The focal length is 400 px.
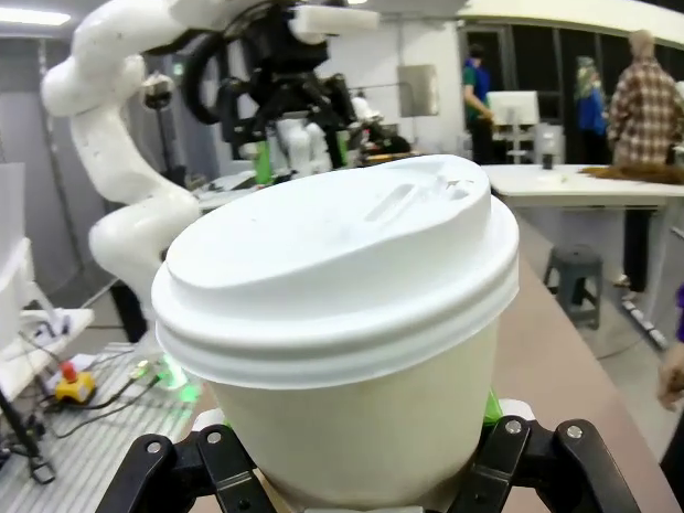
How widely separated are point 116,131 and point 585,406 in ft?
3.05

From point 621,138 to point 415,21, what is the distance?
4395 millimetres

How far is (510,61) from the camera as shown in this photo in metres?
5.16

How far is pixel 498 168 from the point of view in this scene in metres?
1.88

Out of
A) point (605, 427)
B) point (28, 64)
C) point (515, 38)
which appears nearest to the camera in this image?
point (605, 427)

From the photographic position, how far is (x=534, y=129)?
4393mm

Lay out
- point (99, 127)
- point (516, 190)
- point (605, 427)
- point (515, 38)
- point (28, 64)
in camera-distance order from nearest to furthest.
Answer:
point (605, 427), point (99, 127), point (516, 190), point (28, 64), point (515, 38)

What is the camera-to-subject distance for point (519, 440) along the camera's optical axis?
3.40 inches

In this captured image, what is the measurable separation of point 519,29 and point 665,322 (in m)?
4.99

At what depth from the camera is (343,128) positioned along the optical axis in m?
0.42

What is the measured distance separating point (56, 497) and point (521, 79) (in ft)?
21.26

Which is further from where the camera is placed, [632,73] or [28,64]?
[28,64]

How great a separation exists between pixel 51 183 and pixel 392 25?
4.98 meters

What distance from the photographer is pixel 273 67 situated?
1.181ft

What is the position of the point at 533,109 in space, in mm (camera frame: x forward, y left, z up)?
(4206, -2273, 1758)

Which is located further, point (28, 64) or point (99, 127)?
point (28, 64)

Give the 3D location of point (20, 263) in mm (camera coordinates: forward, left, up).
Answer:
(765, 791, -10)

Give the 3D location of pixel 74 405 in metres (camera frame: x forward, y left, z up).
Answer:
(0.734, 0.615, -0.337)

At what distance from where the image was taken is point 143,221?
0.67 m

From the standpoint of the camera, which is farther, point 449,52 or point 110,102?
point 449,52

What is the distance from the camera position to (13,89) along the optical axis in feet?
7.99

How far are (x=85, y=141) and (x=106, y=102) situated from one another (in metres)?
0.09

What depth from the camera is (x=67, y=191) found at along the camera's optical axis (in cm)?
328.6
